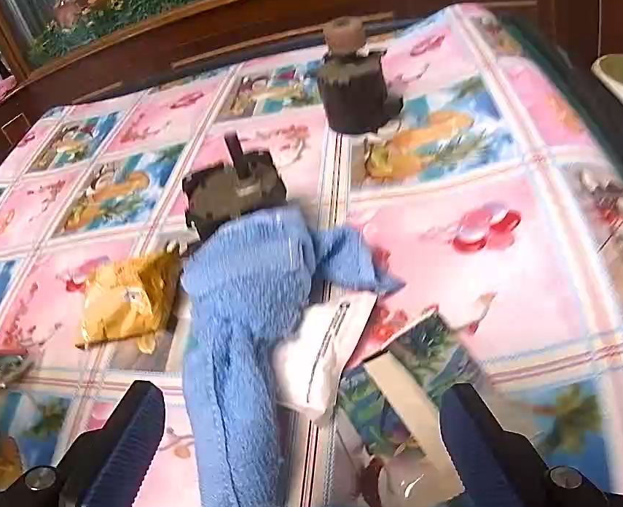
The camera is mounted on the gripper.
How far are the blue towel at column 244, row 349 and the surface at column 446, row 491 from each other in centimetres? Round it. Approx. 11 cm
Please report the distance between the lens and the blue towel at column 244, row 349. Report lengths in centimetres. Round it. Approx. 20 cm
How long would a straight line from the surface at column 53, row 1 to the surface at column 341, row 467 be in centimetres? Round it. Approx. 157 cm
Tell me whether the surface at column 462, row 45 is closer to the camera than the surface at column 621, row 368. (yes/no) No
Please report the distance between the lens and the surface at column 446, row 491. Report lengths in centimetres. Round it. Approx. 16 cm
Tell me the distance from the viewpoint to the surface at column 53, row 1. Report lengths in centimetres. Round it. Approx. 113 cm
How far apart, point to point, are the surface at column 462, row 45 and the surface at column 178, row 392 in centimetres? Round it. Approx. 41 cm
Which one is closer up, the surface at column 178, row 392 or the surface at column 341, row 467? The surface at column 341, row 467
